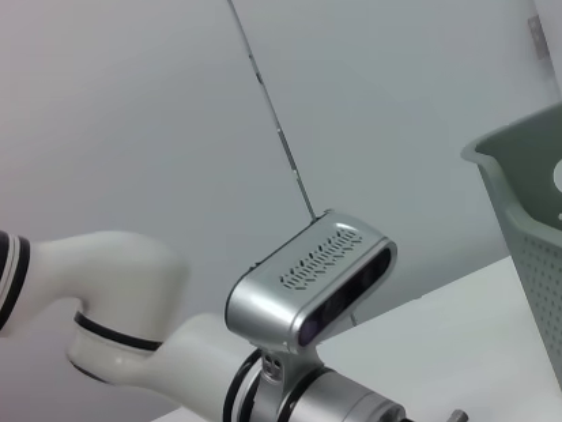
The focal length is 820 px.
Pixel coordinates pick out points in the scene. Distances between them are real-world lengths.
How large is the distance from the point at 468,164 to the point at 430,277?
0.139 meters

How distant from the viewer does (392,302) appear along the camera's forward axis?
0.950 meters

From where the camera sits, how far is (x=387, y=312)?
2.870ft

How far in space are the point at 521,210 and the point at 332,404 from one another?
15.8cm

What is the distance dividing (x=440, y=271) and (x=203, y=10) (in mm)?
394

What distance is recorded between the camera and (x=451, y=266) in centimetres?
94.6

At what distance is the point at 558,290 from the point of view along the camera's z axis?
474 mm

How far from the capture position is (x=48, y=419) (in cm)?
95.3

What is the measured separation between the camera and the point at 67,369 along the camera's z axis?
94.0 centimetres

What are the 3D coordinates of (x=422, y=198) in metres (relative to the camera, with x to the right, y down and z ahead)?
(0.160, -0.015, 0.924)

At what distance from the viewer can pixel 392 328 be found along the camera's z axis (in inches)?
32.69

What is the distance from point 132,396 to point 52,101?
0.339 meters

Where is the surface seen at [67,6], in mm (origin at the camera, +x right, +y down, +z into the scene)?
(-212, -205, 844)

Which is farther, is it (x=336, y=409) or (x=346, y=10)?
(x=346, y=10)

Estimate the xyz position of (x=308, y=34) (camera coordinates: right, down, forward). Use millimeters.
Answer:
(29, -187, 870)

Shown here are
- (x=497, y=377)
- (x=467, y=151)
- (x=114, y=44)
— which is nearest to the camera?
(x=467, y=151)

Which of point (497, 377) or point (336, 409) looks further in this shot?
point (497, 377)

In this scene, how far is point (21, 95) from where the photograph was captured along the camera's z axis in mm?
863

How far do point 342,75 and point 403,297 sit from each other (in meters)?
0.266

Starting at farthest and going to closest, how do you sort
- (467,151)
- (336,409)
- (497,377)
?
1. (497,377)
2. (467,151)
3. (336,409)

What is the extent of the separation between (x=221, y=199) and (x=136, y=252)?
0.375m

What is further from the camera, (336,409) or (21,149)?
(21,149)

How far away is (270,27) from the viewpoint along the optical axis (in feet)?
2.841
